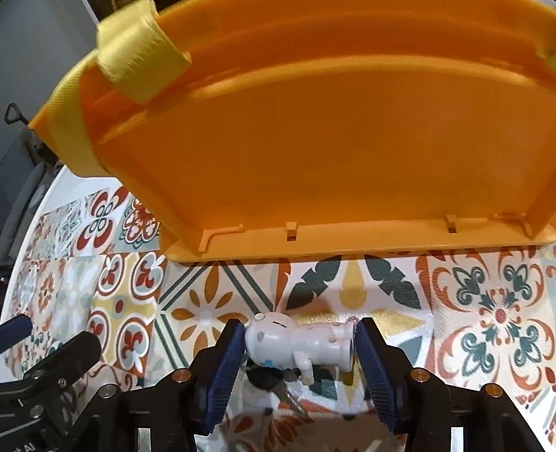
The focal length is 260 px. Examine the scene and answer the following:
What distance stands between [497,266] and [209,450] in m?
0.211

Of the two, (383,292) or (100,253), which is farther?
(100,253)

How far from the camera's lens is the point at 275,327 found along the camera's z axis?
0.350ft

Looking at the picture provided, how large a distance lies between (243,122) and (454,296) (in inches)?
5.47

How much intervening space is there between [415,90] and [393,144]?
27mm

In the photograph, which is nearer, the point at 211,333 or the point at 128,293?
the point at 211,333

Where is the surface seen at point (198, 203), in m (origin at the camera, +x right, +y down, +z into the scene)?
(-0.043, -0.013, 0.140)

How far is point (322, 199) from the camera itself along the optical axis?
0.131 m

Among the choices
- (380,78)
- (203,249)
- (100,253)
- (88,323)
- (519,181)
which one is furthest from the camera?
(100,253)

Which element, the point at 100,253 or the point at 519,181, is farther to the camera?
the point at 100,253

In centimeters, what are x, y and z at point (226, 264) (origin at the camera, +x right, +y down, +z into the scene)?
(-3.5, 2.5, 17.6)

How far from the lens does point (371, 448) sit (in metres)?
0.091

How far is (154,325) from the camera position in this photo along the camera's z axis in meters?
0.166

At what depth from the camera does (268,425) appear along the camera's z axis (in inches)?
4.43

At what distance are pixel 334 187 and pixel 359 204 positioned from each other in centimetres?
2.0

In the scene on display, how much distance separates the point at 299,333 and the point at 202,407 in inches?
2.16

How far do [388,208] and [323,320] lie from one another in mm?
71

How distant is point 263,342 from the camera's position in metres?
0.104

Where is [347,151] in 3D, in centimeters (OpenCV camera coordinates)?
(2.6, -3.0, 9.8)

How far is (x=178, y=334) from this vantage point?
0.157 m

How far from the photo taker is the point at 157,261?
197 mm

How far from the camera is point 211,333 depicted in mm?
151

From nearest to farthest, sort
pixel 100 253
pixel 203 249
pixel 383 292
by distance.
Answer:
pixel 383 292
pixel 203 249
pixel 100 253
